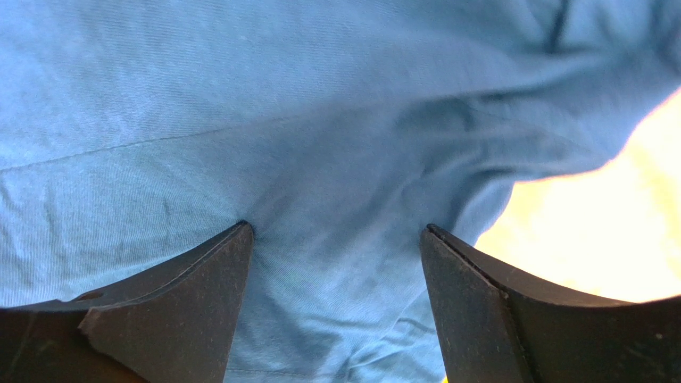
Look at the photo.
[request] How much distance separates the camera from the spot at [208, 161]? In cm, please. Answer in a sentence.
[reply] Measured from the camera, the spot at [208, 161] is 13.6 centimeters away.
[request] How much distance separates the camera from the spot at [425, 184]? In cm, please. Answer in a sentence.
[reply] Measured from the camera, the spot at [425, 184] is 16.2 centimeters away.
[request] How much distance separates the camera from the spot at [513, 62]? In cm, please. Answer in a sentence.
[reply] Measured from the camera, the spot at [513, 62] is 14.4 centimeters away.
